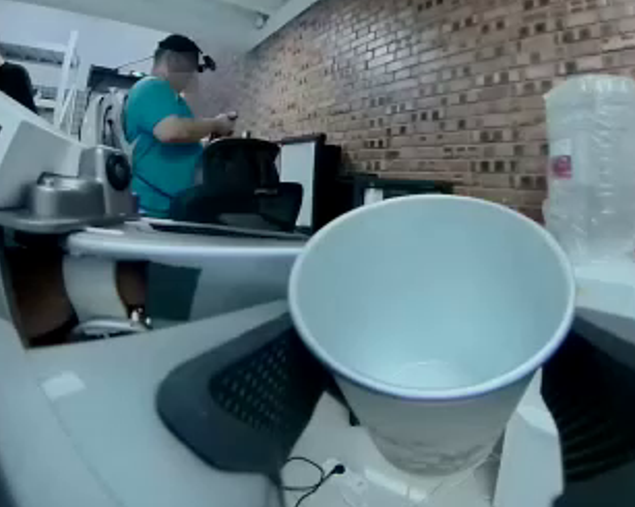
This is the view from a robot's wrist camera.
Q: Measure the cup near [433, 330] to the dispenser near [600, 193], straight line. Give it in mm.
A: 647
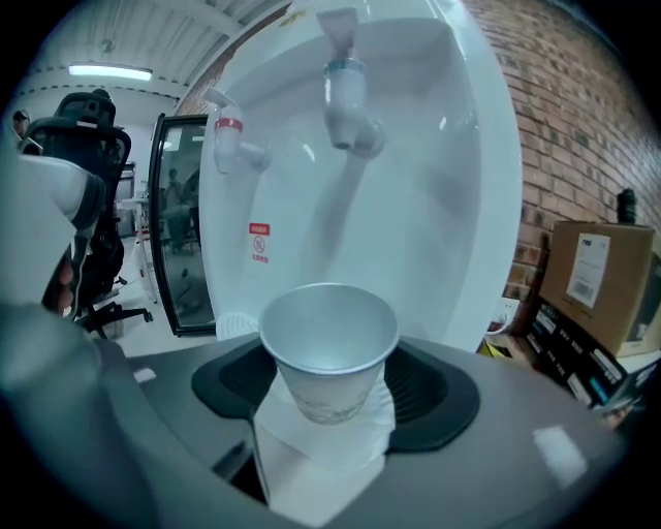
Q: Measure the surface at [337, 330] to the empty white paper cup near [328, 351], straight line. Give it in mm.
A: 18
